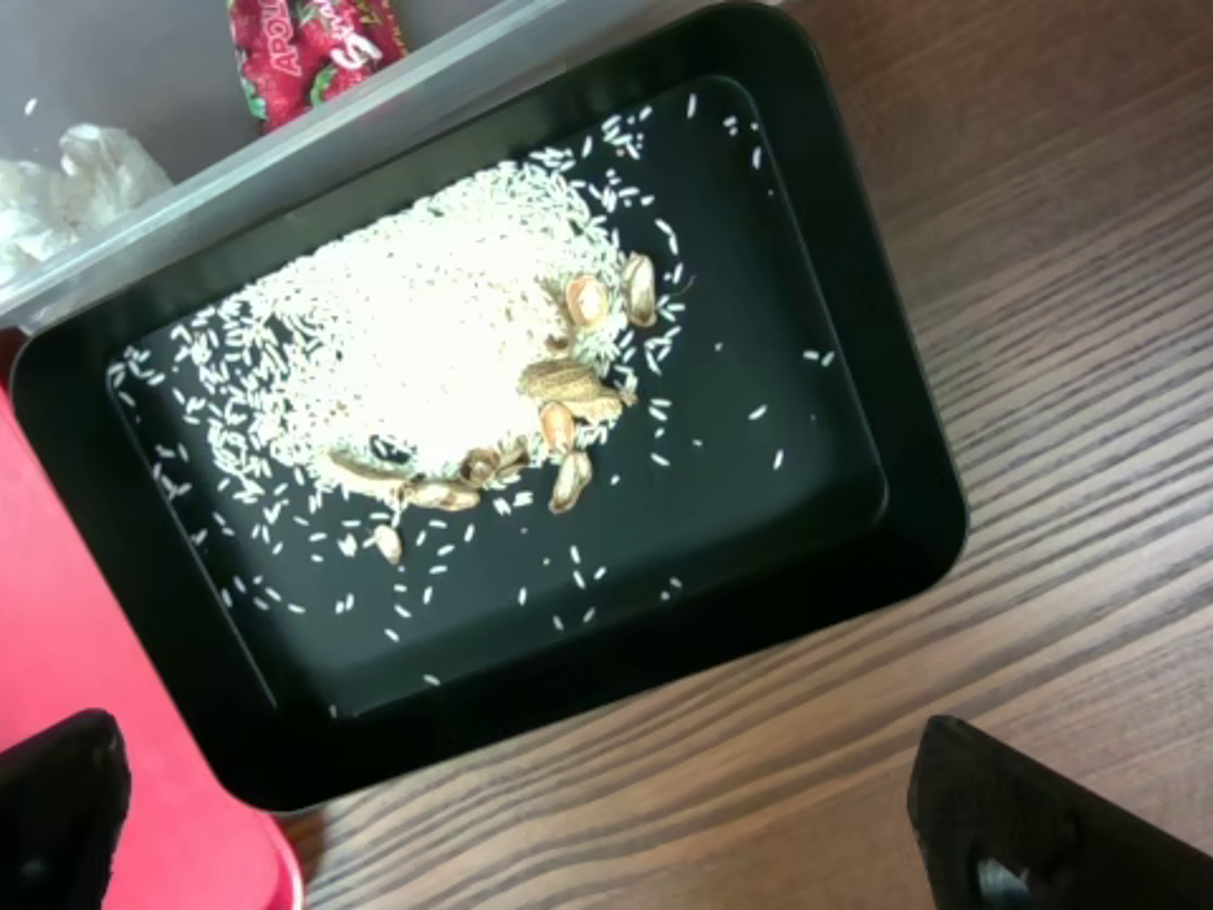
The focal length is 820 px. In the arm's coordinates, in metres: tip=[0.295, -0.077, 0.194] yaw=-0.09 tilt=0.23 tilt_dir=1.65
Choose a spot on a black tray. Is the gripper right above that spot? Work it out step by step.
Black tray: at (797, 544)
Where the gripper would land: (543, 438)
Offset right in the picture ≈ 0.092 m
Offset up in the picture ≈ -0.039 m
Picture right, in the arm's axes = (cos(yaw), sin(yaw)) = (cos(-0.09), sin(-0.09)) = (0.996, -0.090)
Picture up, in the arm's axes = (-sin(yaw), cos(yaw)) = (0.090, 0.996)
Move = offset right * picture right + offset up * picture up = 0.092 * (0.996, -0.090) + (-0.039) * (0.090, 0.996) = (0.088, -0.047) m
Target = tip + move = (0.295, -0.077) + (0.088, -0.047) = (0.383, -0.124) m
Length of the move = sqrt(0.088^2 + (-0.047)^2) = 0.100 m
Lined up (within 0.02 m)? 0.100 >= 0.02, so no
